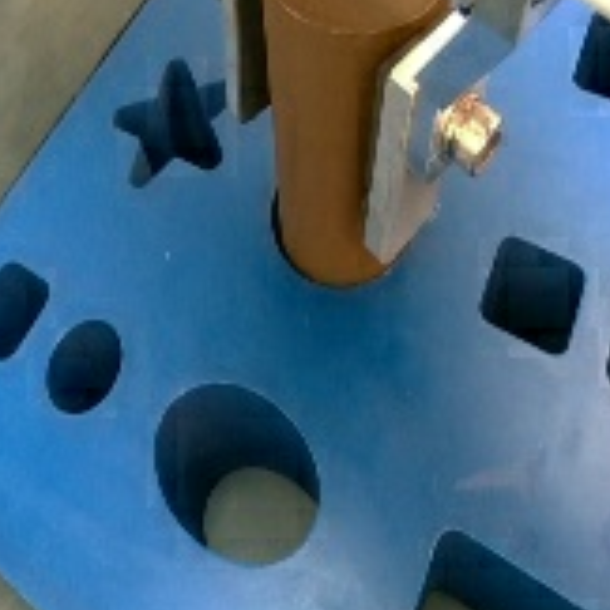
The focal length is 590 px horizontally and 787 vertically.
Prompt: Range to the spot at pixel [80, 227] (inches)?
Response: Its depth is about 7.3 inches.

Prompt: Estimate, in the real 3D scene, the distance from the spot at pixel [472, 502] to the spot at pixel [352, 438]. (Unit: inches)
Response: Somewhere around 1.2 inches.

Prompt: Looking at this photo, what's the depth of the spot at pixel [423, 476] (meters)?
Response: Roughly 0.150 meters.

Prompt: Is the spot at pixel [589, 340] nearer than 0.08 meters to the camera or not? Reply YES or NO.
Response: NO

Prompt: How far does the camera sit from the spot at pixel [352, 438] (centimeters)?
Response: I'd estimate 15.5 centimeters.

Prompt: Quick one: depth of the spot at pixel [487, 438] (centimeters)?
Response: Maybe 15.5 centimeters.

